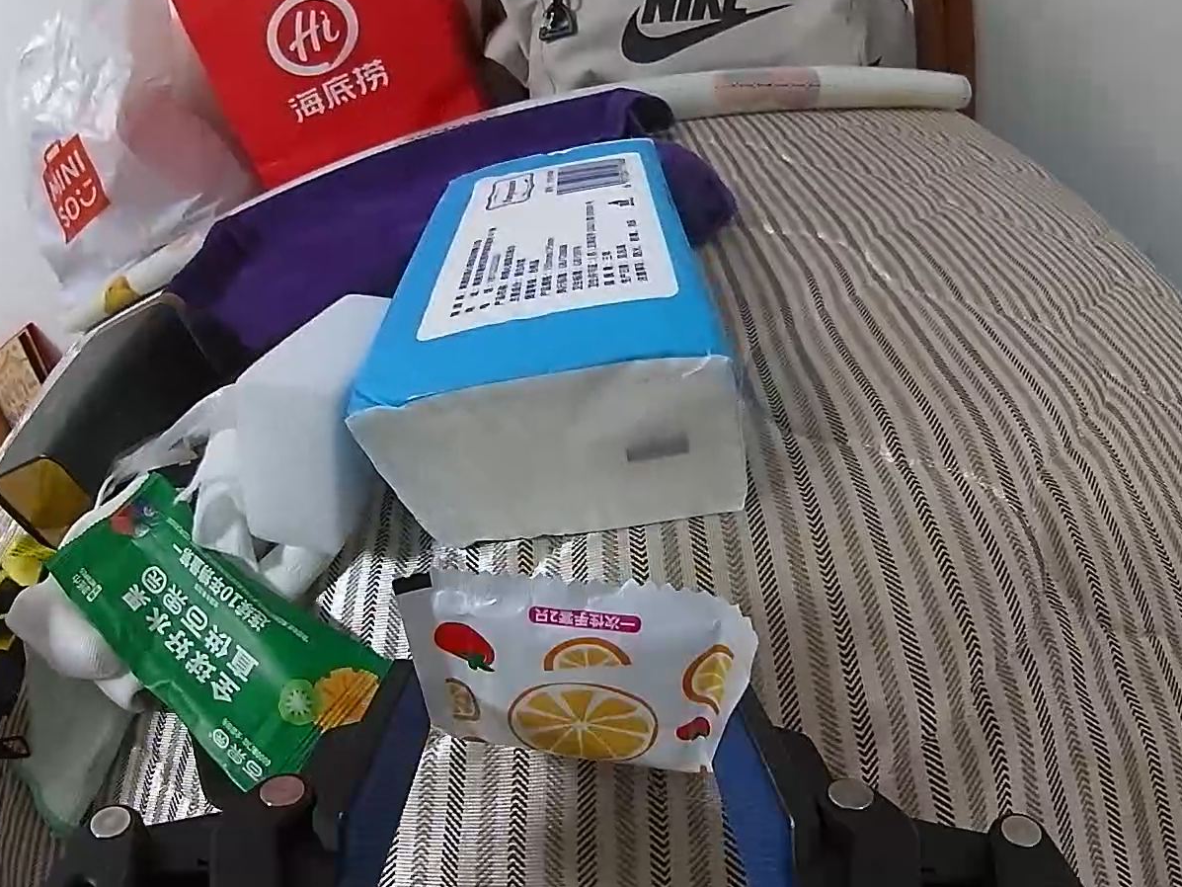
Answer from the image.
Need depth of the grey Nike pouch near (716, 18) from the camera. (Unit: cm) I'd say 33.9 centimeters.
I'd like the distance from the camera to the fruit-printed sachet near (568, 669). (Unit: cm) About 10.0 centimeters from the camera.
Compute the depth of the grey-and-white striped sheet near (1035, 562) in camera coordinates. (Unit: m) Maybe 0.129 meters.
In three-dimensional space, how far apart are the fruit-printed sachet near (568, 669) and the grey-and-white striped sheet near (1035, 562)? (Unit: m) Just about 0.130 meters.
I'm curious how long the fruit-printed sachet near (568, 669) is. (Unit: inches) Probably 2.3 inches.
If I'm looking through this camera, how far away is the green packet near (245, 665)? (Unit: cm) Somewhere near 14.6 centimeters.
